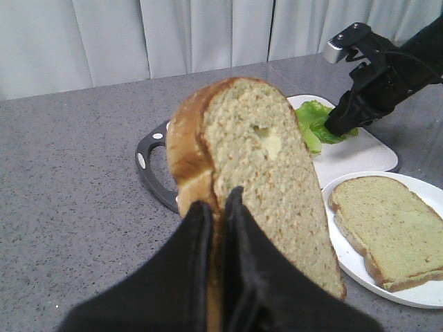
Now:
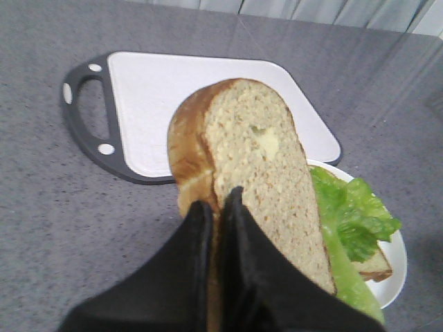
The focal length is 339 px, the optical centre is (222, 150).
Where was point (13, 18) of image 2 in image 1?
[86, 113]
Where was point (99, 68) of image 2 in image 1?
[160, 136]
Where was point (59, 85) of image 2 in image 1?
[133, 157]
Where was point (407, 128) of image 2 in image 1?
out of view
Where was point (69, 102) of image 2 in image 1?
[143, 167]
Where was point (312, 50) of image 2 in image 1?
[344, 74]
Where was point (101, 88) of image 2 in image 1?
hidden
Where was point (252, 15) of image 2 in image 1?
[280, 59]
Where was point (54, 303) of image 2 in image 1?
out of view
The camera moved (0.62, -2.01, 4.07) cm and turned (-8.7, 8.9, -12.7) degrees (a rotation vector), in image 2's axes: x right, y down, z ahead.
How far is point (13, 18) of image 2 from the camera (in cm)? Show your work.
In image 1: (86, 113)
Lens distortion: small
With the camera's turn undone = (86, 113) rotated by (8.7, -8.9, 12.7) degrees = (33, 16)
Parallax in x = 33 - 13 = 20 px
Pixels from centre = 33 - 222 = -189 px
Depth = (focal length × move right - pixels from centre × move ahead) / parallax = (339 × 0.62 - (-189) × 4.07) / 20 = (210.18 - (-769.23)) / 20 = 979.41 / 20 = 49.0 cm
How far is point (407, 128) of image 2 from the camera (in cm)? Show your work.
In image 1: out of view, so can't triangulate
Estimated depth ≈ 59.2 cm
